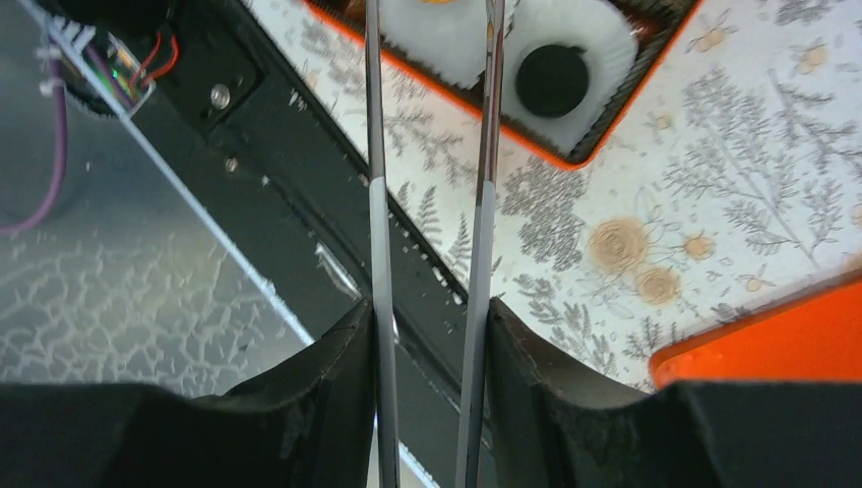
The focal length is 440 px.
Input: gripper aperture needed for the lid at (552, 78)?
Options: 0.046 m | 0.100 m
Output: 0.046 m
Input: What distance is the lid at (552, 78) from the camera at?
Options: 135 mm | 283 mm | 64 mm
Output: 283 mm
